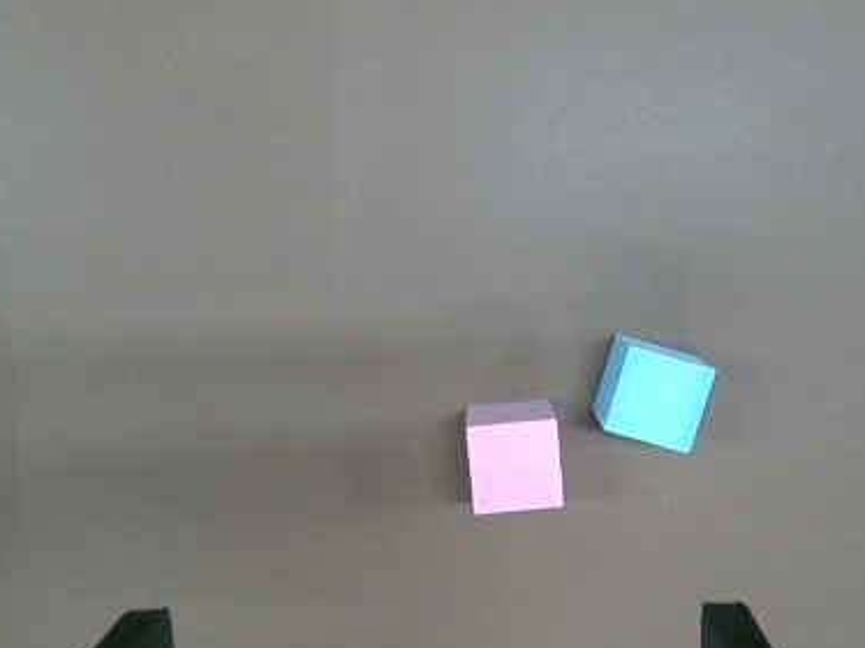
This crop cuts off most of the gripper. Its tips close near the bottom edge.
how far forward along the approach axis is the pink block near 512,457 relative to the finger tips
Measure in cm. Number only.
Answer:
41.9
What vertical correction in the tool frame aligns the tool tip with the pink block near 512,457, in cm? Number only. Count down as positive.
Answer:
9.6
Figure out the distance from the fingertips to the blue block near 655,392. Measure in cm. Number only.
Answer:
44.3
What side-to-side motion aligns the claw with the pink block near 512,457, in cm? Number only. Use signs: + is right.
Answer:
2.4
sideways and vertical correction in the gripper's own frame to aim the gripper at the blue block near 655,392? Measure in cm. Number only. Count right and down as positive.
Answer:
[11.9, 5.4]
